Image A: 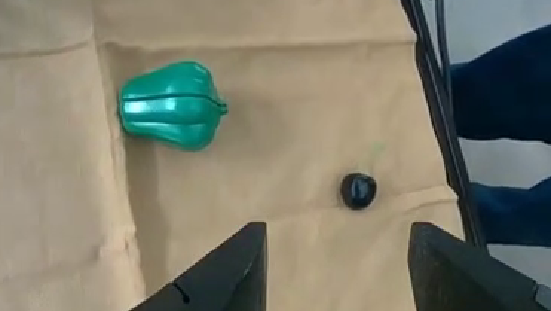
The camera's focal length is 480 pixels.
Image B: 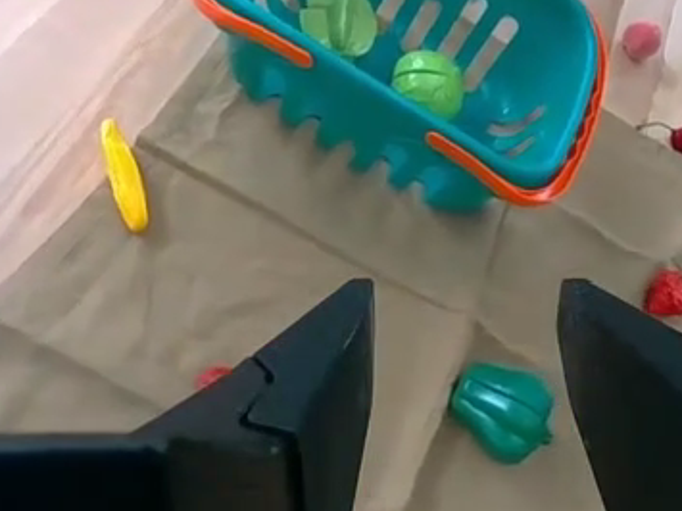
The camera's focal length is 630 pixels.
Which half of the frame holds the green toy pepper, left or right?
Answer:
right
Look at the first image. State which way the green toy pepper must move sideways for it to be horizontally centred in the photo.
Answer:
right
